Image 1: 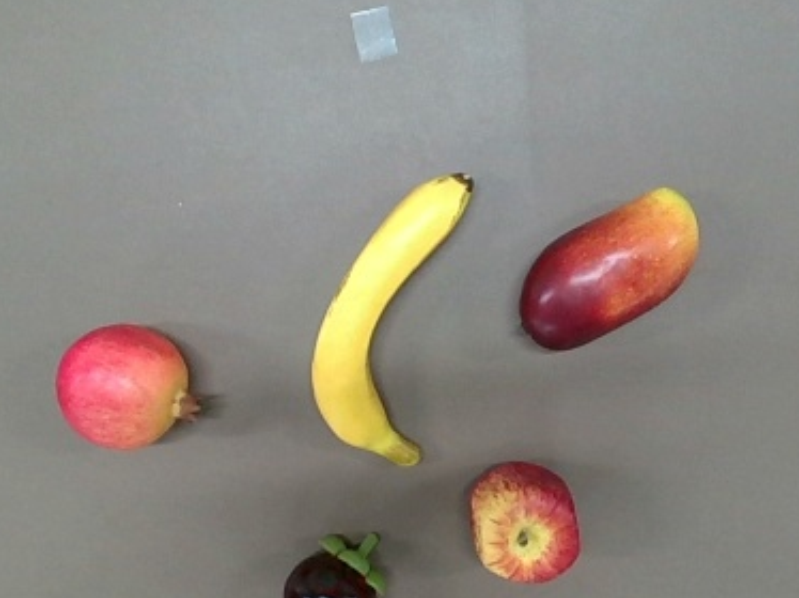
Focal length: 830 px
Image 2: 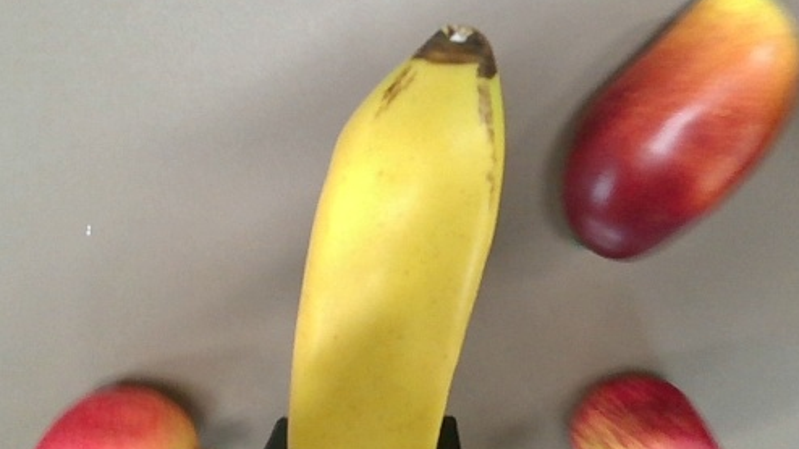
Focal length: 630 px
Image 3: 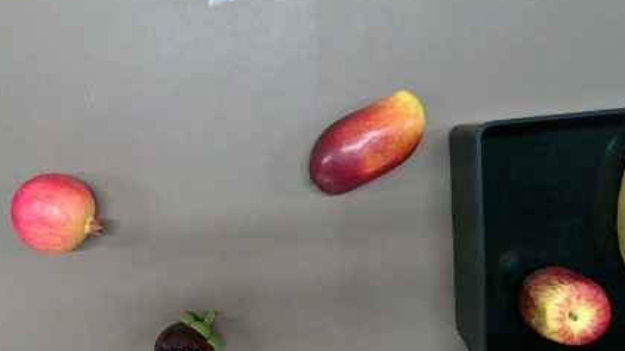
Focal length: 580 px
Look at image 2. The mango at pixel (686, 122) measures 6 centimetres across.
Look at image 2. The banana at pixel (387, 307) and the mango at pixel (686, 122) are 16 centimetres apart.
